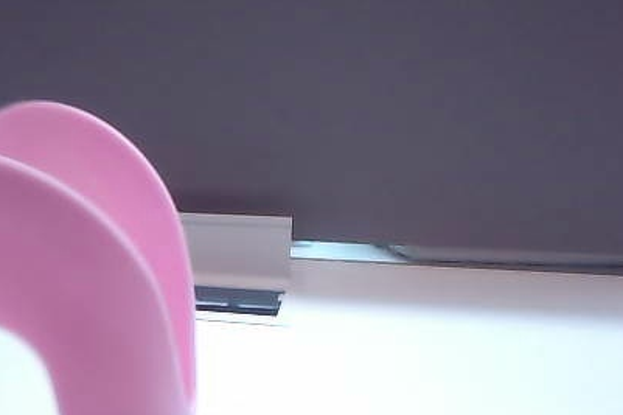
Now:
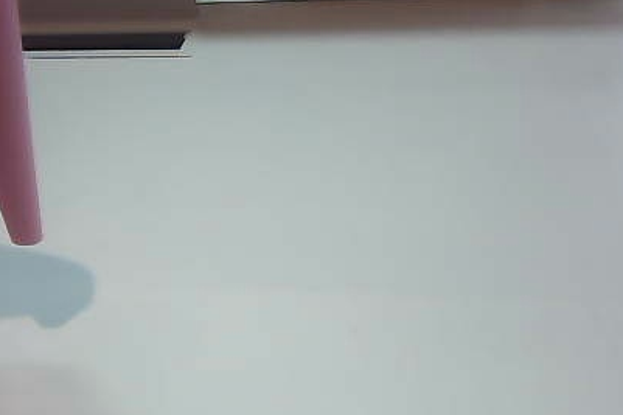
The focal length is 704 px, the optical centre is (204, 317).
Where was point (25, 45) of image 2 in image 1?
hidden
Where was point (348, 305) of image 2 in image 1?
out of view
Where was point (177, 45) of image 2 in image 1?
[274, 311]
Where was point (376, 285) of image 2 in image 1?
out of view
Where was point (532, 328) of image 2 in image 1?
out of view
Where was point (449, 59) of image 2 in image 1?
[594, 358]
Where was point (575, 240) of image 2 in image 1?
out of view
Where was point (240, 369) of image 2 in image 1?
out of view
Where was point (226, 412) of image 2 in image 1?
out of view
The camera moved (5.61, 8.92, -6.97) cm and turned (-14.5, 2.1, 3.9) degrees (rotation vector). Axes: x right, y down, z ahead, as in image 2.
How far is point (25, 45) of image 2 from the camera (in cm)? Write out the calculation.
Match in image 1: hidden, so can't triangulate
Depth ≈ 67.9 cm
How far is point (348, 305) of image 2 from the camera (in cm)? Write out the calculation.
Match in image 1: out of view, so can't triangulate
Depth ≈ 32.7 cm
